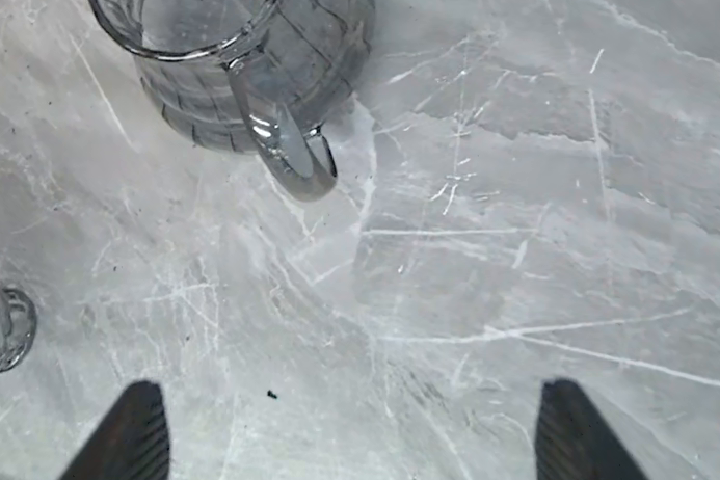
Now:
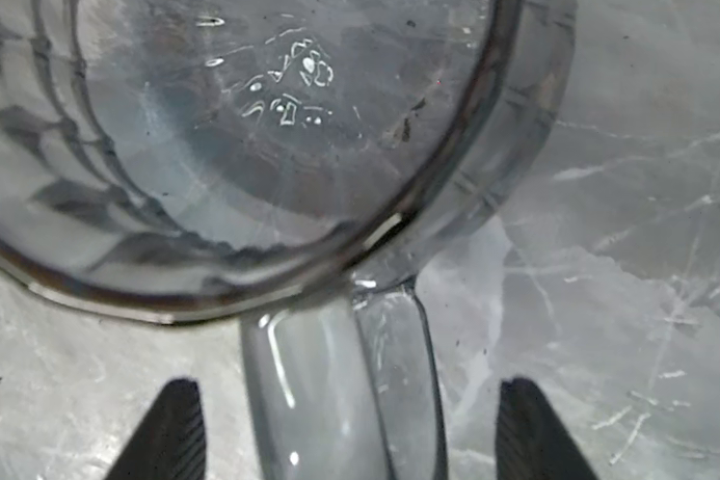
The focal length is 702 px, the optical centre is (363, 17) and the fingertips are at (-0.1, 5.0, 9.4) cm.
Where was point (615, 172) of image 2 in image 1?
[418, 71]
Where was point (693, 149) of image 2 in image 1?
[452, 51]
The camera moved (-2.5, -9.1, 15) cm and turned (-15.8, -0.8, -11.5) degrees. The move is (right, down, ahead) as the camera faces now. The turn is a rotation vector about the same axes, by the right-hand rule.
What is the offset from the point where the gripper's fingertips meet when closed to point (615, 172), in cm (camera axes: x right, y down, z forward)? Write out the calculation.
Same point in image 1: (418, 71)
Lens distortion: small
Without the rotation = (418, 71) rotated by (15.8, 0.8, 11.5) degrees = (436, -112)
Disparity in y = -112 - 172 = -284 px
Pixels from centre = -112 - 17 = -129 px
Depth = (focal length * move down - pixels from centre * move ahead) / disparity = (702 * (-9.1) - (-129) * 15) / (-284) = (-6388.2 - (-1935)) / (-284) = -4453.2 / (-284) = 15.7 cm
Right of the camera ≈ 5.7 cm
Down from the camera ≈ 3.3 cm
From the fingertips = (right, down, depth) - fingertips = (5.7, 3.3, 15.7) - (-0.1, 5.0, 9.4) = (5.8, -1.7, 6.3) cm
If I closed now, would that point be between the fingertips? no
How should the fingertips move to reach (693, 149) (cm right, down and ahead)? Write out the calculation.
Same point in image 1: (452, 51)
Lens distortion: small
Without the rotation = (452, 51) rotated by (15.8, 0.8, 11.5) degrees = (475, -125)
Disparity in y = -125 - 149 = -274 px
Pixels from centre = -125 - 17 = -142 px
Depth = (focal length * move down - pixels from centre * move ahead) / disparity = (702 * (-9.1) - (-142) * 15) / (-274) = (-6388.2 - (-2130)) / (-274) = -4258.2 / (-274) = 15.5 cm
Right of the camera ≈ 7.3 cm
Down from the camera ≈ 2.7 cm
From the fingertips = (right, down, depth) - fingertips = (7.3, 2.7, 15.5) - (-0.1, 5.0, 9.4) = (7.4, -2.3, 6.1) cm
If I closed now, would that point be between the fingertips? no
